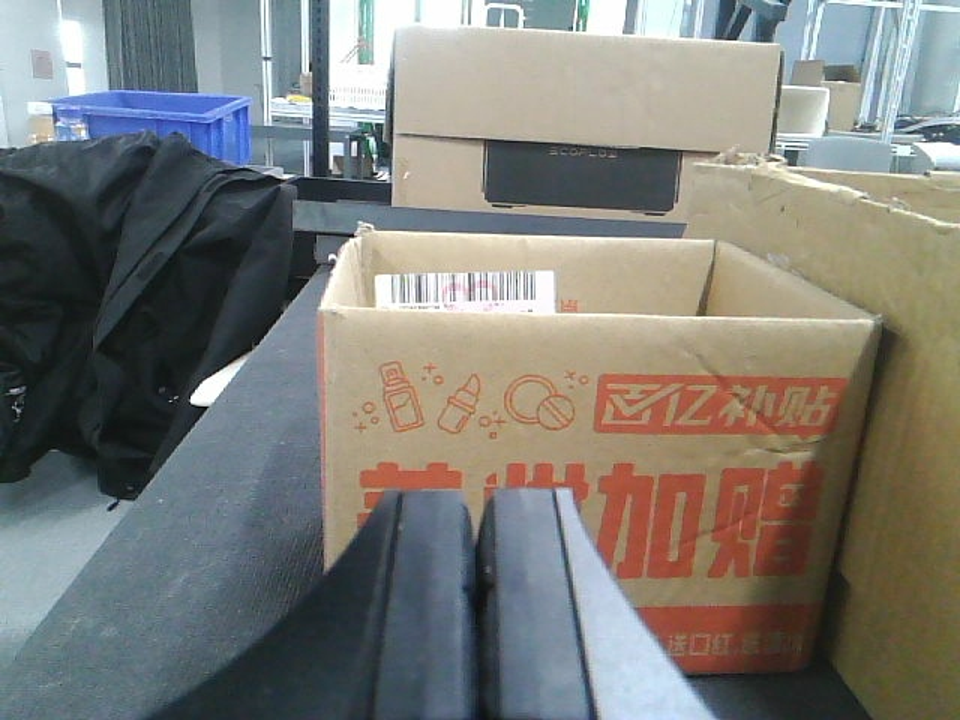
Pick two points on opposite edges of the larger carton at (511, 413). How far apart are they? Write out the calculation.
True size: about 21.2 cm
Edge pixels: (320, 371), (844, 488)
Size in the image = sqrt((844 - 320)^2 + (488 - 371)^2) = 537 px
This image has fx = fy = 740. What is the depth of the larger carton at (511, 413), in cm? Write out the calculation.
Distance from the camera = focal length * true size / size in the image = 740 * 21.2 / 537 = 29.2 cm
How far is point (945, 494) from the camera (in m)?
0.253
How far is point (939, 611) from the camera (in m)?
0.254
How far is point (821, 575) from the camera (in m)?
0.308
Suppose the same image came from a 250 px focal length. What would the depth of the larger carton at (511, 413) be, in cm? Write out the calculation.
Distance from the camera = focal length * true size / size in the image = 250 * 21.2 / 537 = 9.9 cm
